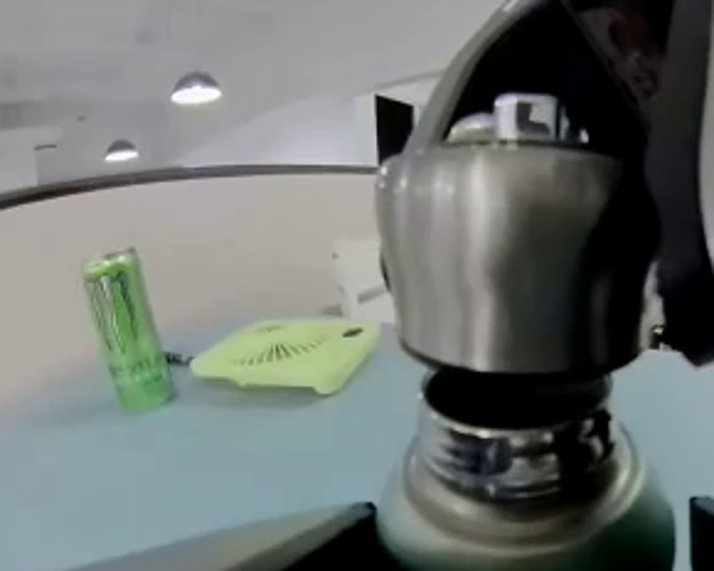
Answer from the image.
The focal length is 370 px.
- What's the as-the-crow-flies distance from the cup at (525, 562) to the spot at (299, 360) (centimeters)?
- 31.9 centimeters
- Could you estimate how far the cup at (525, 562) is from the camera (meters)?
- 0.056 meters
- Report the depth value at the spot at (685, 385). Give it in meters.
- 0.208 meters
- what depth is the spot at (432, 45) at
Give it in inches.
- 132.9 inches
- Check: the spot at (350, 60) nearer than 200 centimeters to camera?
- No
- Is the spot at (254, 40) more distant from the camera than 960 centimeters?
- No
